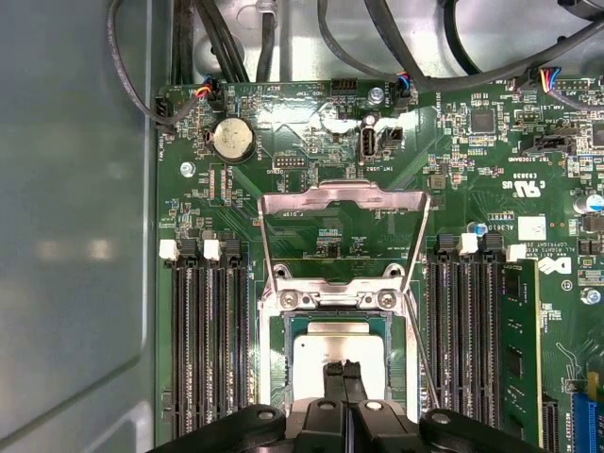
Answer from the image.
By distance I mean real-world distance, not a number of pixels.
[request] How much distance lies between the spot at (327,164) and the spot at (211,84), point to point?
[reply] 7 centimeters
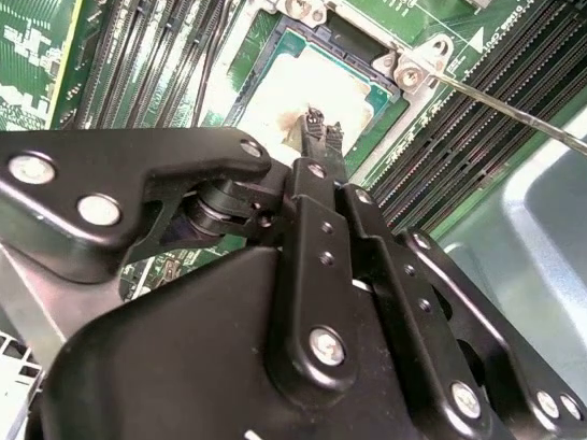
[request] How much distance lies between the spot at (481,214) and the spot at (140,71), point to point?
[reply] 15 centimeters
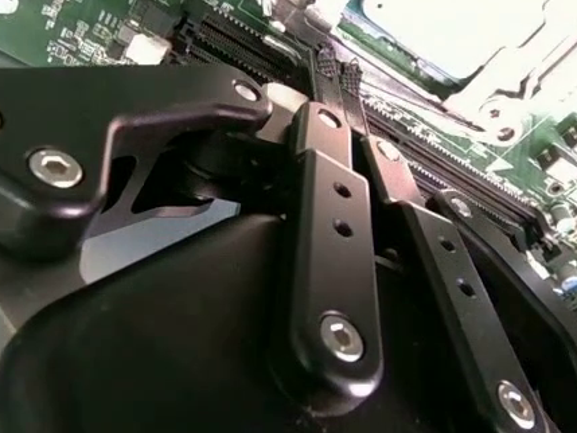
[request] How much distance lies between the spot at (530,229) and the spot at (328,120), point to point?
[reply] 10 centimeters
